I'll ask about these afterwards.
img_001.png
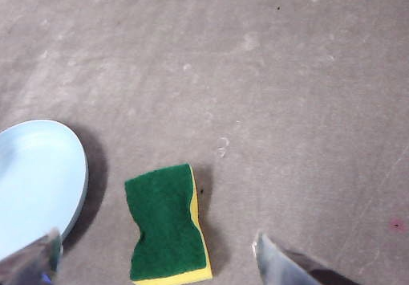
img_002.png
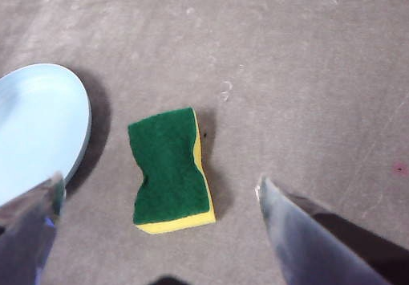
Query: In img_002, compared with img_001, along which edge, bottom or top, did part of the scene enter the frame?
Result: bottom
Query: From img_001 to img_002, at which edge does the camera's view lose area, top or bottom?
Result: top
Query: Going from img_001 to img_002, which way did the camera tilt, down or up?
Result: down
